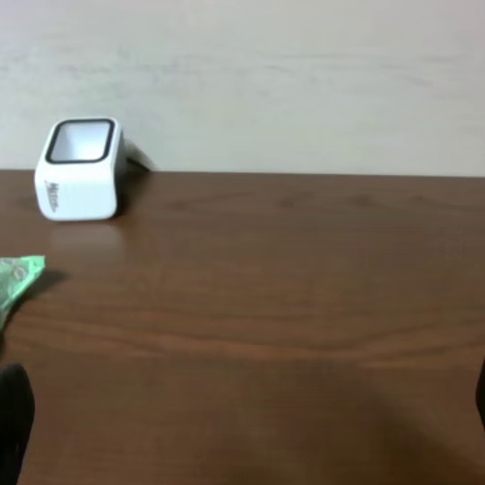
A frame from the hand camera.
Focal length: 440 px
> Judged from the camera's view, is the sentence 'the white barcode scanner is not on the gripper's left' false or true?
false
> Suppose the image is mirrored so that its left and right trade places. Is the white barcode scanner then on the right or left side?
right
